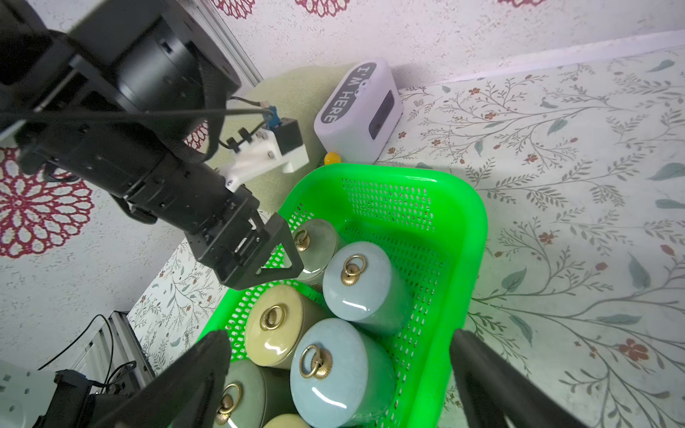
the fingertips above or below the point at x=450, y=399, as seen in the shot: above
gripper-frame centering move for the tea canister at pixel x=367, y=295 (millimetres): right: 25 and down: 84
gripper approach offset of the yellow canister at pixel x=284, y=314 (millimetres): 121
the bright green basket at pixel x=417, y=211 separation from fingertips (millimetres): 245
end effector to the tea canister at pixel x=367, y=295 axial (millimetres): 110
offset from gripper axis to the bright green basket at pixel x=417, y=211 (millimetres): right: 99 and down: 54
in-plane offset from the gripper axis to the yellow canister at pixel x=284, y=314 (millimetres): left: 62 and down: 122
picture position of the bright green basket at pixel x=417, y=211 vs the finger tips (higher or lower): higher
